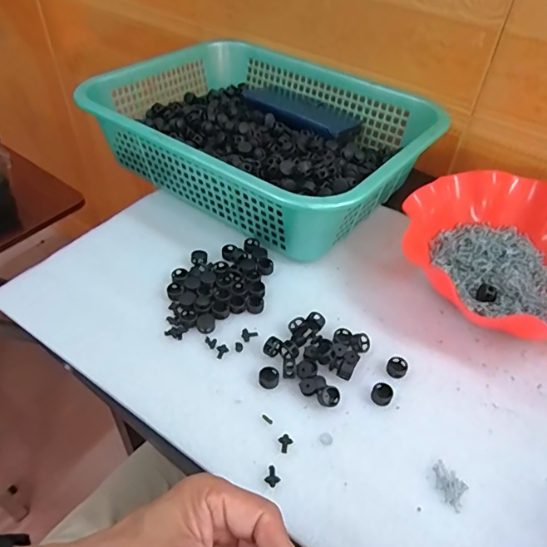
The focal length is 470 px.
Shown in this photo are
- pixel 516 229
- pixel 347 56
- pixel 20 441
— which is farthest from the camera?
pixel 20 441

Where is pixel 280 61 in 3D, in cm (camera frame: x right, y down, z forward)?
(1.0, -31.5, 70.5)

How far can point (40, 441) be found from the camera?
1.123m

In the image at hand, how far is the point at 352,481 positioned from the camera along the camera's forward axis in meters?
0.351

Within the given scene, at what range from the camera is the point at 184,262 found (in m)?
0.498

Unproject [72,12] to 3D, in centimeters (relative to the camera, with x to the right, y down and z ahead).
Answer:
(-51.8, -67.5, 122.5)

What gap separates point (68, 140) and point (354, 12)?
1059mm

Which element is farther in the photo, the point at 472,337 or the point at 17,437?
the point at 17,437

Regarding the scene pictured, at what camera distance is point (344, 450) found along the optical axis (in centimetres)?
36.9

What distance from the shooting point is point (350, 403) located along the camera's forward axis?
0.396 meters

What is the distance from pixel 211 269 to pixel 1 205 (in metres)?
0.523

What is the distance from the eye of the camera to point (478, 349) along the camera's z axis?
439mm

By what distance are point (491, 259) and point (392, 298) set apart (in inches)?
4.56

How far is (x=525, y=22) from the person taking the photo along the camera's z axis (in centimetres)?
50.6

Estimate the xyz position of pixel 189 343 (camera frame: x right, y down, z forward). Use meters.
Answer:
(-0.076, 0.064, 0.433)

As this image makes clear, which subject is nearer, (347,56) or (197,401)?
(197,401)

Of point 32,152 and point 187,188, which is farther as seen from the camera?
point 32,152

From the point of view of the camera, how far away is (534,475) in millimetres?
359

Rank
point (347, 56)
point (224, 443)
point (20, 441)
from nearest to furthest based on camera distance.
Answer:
point (224, 443) → point (347, 56) → point (20, 441)

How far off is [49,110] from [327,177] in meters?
1.165

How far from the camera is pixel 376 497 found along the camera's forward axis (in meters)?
0.343

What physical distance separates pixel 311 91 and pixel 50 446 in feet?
3.228

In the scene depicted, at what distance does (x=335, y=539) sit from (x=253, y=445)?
8.6cm
